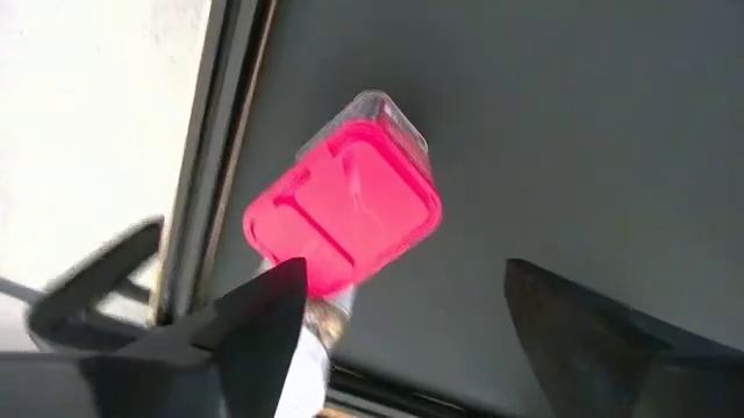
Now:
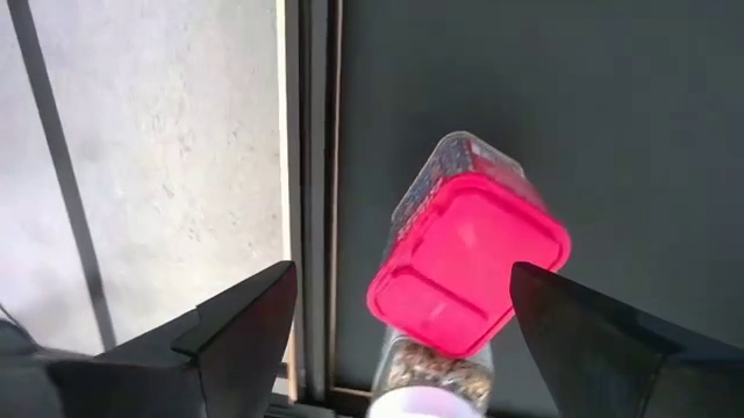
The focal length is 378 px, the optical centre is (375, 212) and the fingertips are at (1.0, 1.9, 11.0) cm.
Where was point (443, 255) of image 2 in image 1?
[326, 195]
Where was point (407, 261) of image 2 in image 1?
[290, 193]
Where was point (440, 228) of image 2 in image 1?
[328, 167]
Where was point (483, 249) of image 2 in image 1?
[363, 198]
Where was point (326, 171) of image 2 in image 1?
[239, 86]
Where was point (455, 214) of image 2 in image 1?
[345, 158]
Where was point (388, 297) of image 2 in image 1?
[265, 224]
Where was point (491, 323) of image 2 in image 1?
[357, 270]
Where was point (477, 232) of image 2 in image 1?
[361, 181]
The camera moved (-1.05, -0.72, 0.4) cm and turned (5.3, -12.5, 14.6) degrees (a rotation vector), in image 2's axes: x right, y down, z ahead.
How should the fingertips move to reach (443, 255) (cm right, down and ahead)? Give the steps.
Match in image 1: (326, 195)
Lens distortion: small
Without the rotation = (326, 195) rotated by (-5.3, 12.5, -14.6) degrees = (410, 232)
Shift in x = 410 - 443 = -33 px
Pixels from centre = 410 - 375 = 35 px
Depth = (focal length × move right - pixels from centre × move ahead) / shift = (378 × (-1.05) - 35 × 0.4) / (-33) = (-396.9 - 14) / (-33) = -410.9 / (-33) = 12.5 cm
Right of the camera = (x - centre x) × depth / focal length = (443 - 375) × 12.5 / 378 = 2.2 cm
Down from the camera = (y - centre y) × depth / focal length = (255 - 212) × 12.5 / 378 = 1.4 cm
From the fingertips = (right, down, depth) - fingertips = (2.2, 1.4, 12.5) - (1.0, 1.9, 11.0) = (1.2, -0.5, 1.5) cm
Between the fingers? no
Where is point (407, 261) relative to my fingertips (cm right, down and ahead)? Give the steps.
Match in image 1: (290, 193)
Lens distortion: small
Without the rotation = (290, 193) rotated by (-5.3, 12.5, -14.6) degrees = (375, 239)
Shift in x = 375 - 407 = -32 px
Pixels from centre = 375 - 375 = 0 px
Depth = (focal length × move right - pixels from centre × move ahead) / shift = (378 × (-1.05) - 0 × 0.4) / (-32) = (-396.9 - 0) / (-32) = -396.9 / (-32) = 12.4 cm
Right of the camera = (x - centre x) × depth / focal length = (407 - 375) × 12.4 / 378 = 1.0 cm
Down from the camera = (y - centre y) × depth / focal length = (261 - 212) × 12.4 / 378 = 1.6 cm
From the fingertips = (right, down, depth) - fingertips = (1.0, 1.6, 12.4) - (1.0, 1.9, 11.0) = (0.0, -0.3, 1.4) cm
Between the fingers? maybe
